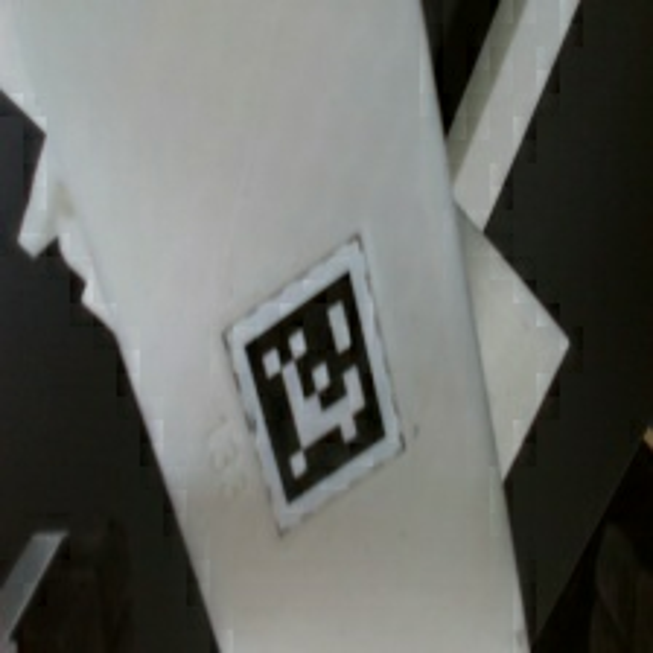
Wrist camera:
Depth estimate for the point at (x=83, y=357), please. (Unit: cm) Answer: About 24.7 cm.
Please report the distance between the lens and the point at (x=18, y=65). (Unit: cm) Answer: About 19.2 cm.
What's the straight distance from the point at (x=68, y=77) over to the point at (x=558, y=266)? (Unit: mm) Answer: About 255 mm.
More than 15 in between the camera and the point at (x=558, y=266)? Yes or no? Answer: No.
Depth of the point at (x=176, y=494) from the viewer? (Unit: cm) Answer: About 8.1 cm.
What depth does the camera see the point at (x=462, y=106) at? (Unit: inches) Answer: About 9.2 in.
